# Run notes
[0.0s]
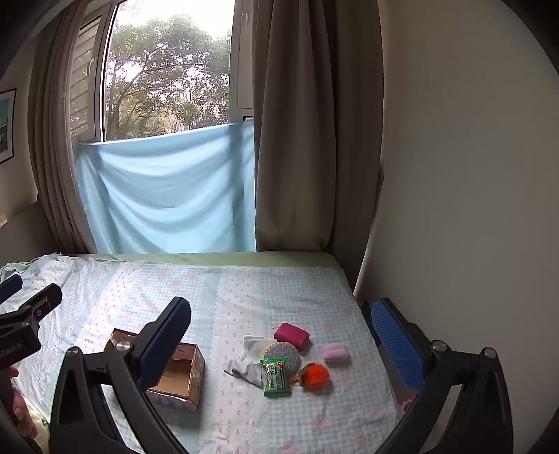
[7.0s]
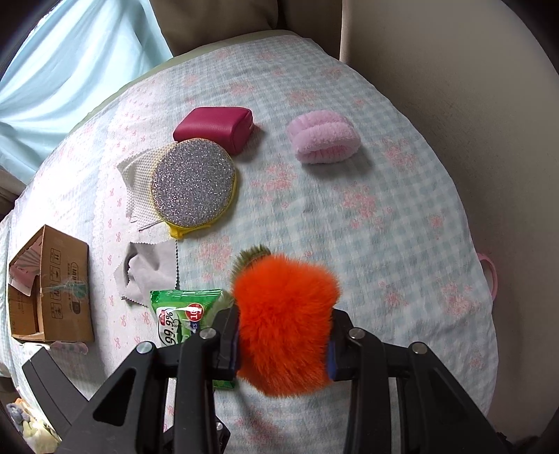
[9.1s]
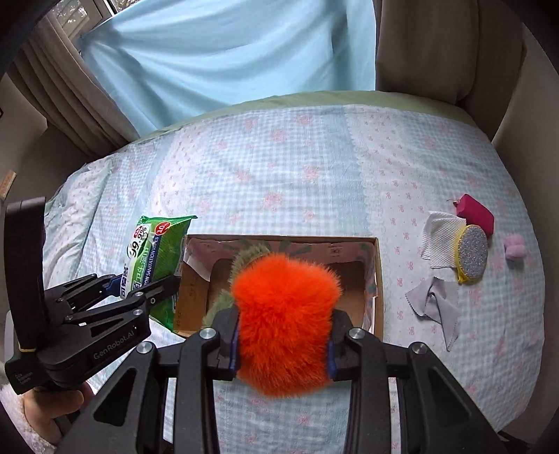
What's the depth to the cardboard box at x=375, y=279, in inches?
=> 10.6
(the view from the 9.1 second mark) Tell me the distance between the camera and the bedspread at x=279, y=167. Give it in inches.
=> 19.6
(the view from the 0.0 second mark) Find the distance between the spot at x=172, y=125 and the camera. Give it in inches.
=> 37.1
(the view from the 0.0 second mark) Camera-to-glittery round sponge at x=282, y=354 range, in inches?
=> 22.2
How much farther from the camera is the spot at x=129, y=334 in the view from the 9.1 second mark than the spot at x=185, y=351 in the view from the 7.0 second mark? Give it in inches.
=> 1.3
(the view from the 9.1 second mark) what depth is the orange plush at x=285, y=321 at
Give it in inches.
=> 3.3
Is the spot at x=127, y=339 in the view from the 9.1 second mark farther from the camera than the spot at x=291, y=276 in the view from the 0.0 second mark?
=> No
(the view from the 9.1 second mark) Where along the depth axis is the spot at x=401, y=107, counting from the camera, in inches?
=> 19.6
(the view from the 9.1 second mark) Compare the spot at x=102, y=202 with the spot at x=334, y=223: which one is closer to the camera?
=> spot at x=334, y=223
